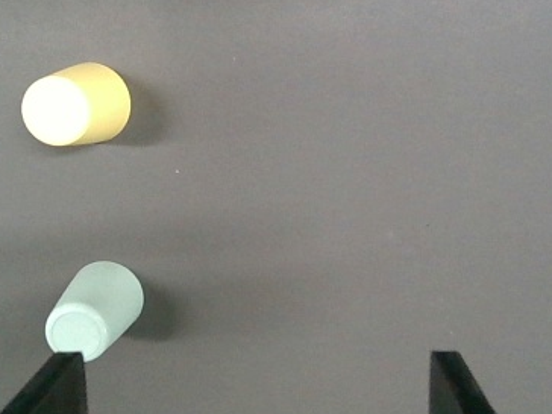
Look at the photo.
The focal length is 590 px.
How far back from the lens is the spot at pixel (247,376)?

24.5in

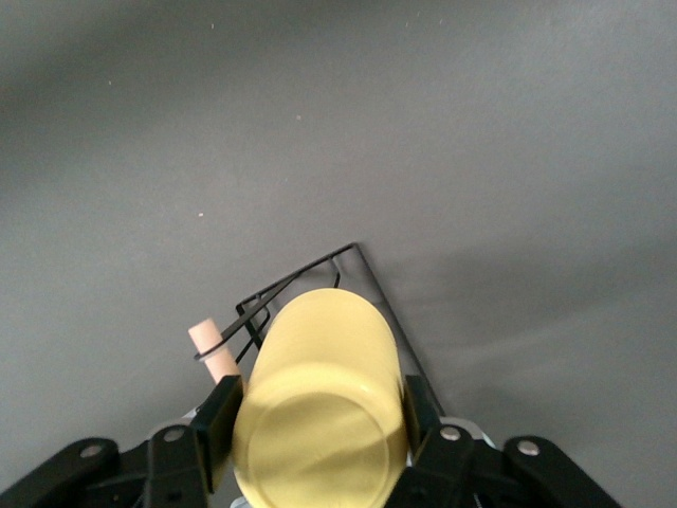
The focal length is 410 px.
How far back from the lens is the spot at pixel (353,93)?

13.8in

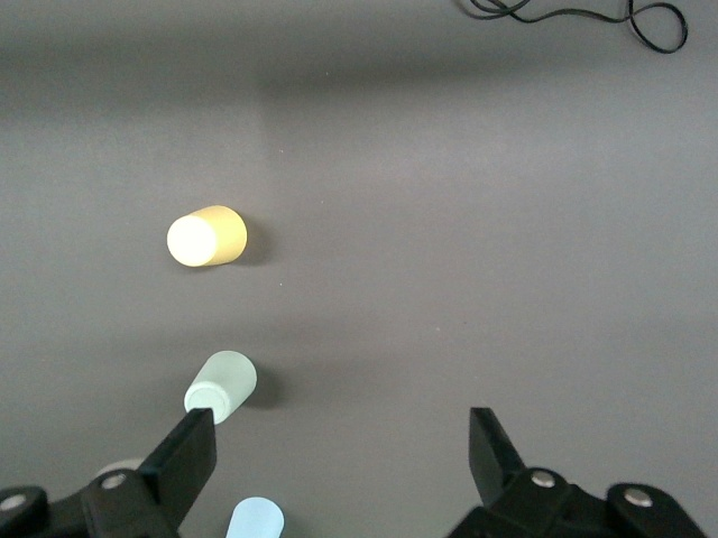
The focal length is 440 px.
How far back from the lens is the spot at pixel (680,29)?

20.3in

